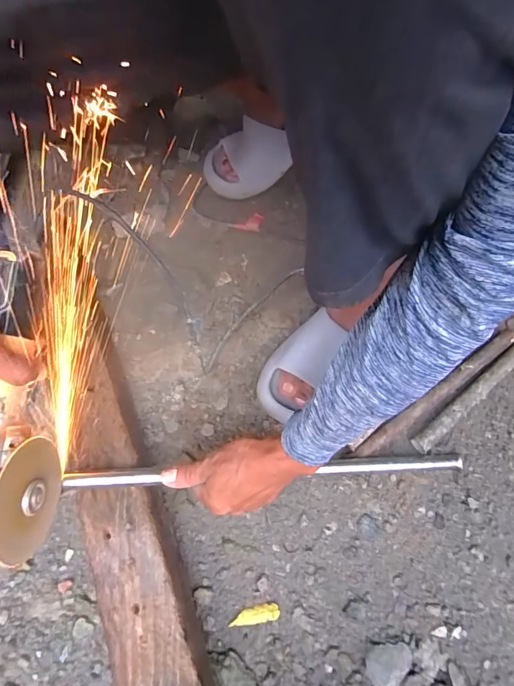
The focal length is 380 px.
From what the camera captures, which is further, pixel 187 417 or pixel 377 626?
pixel 187 417

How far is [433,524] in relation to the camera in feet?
1.529

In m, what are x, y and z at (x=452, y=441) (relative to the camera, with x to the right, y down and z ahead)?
(0.262, 0.127, 0.489)

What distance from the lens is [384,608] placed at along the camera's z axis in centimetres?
43.9

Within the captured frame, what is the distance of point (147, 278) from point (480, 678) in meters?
0.627

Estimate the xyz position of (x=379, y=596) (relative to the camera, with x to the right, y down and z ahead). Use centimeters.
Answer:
(14.5, 28.9, 44.3)

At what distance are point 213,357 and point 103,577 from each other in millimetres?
272

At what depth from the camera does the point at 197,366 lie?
1.795 feet

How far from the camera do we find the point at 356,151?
15.8cm

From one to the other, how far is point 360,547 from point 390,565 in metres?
0.039

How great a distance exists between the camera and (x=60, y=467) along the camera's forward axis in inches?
16.76

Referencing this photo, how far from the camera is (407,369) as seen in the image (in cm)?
29.0

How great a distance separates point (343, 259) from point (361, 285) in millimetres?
36

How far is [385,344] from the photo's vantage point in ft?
0.983

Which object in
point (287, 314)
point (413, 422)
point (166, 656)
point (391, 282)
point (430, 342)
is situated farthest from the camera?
point (287, 314)

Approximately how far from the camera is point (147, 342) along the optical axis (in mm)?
559

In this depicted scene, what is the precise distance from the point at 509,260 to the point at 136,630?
463 mm

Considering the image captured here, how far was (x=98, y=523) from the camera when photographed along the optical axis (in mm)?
446

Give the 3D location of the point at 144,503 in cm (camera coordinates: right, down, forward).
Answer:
(-11.8, 17.3, 44.3)

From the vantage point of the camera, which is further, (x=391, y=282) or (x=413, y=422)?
(x=413, y=422)

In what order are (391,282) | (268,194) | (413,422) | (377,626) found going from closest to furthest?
1. (391,282)
2. (377,626)
3. (413,422)
4. (268,194)

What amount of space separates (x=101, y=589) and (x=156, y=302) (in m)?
0.344
